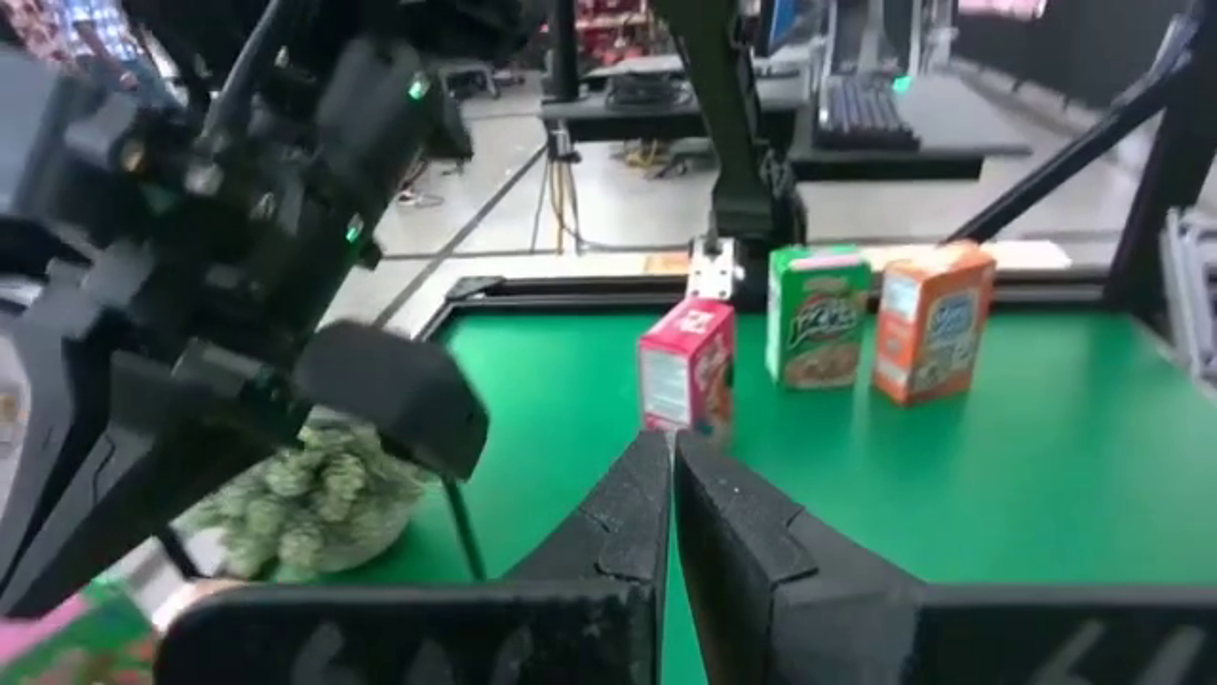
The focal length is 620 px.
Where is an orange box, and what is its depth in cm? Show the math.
Pixel: (936, 295)
Opposite edges: (920, 400), (943, 246)
Apparent size = sqrt((943 - 920)^2 + (400 - 246)^2) = 156 px
True size: about 12.8 cm
Distance from the camera = focal length * true size / apparent size = 620 * 12.8 / 156 = 50.9 cm
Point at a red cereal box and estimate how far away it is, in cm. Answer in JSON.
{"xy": [687, 345], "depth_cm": 41.1}
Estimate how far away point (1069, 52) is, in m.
4.026
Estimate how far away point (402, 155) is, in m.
0.223
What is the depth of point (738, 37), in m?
0.463
